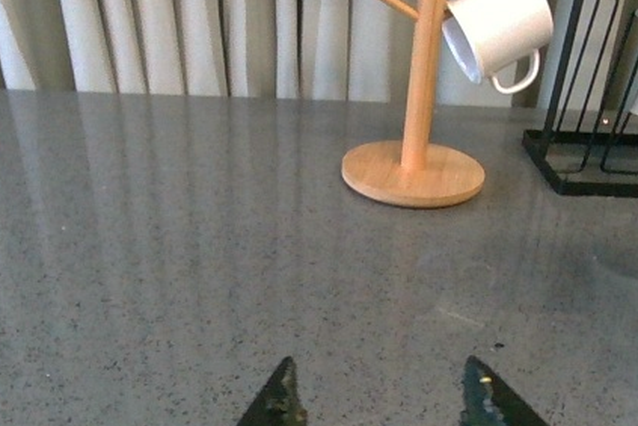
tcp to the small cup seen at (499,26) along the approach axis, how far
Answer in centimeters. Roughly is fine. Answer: 39 centimeters
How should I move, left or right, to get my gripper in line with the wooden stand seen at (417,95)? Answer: right
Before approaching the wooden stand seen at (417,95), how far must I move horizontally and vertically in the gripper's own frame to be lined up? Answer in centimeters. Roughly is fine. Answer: right 8 centimeters, then down 8 centimeters
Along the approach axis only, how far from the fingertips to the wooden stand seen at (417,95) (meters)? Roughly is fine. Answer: 0.41 meters
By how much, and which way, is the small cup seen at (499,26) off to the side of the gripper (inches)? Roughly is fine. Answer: right 5 inches
